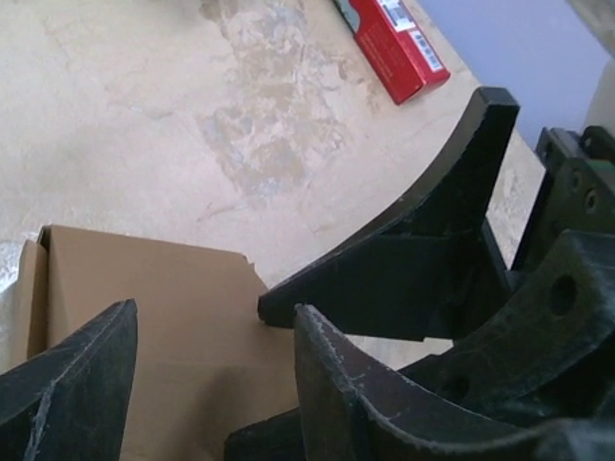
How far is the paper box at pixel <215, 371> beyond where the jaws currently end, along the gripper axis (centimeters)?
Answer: 0.5 cm.
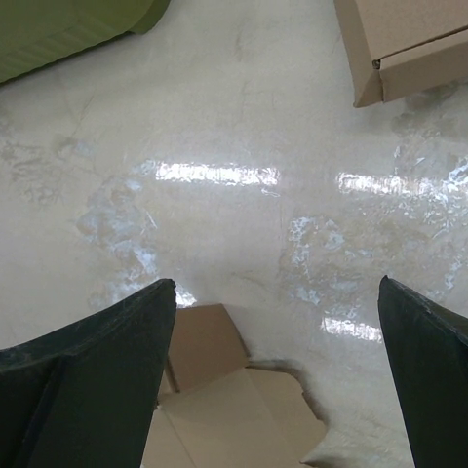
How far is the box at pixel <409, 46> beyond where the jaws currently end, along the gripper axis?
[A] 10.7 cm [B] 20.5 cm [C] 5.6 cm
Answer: A
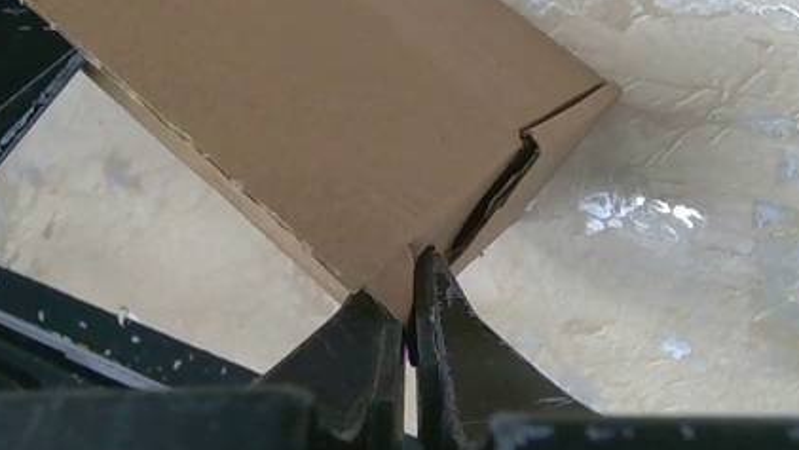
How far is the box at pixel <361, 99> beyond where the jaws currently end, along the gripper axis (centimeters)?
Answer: 2.1 cm.
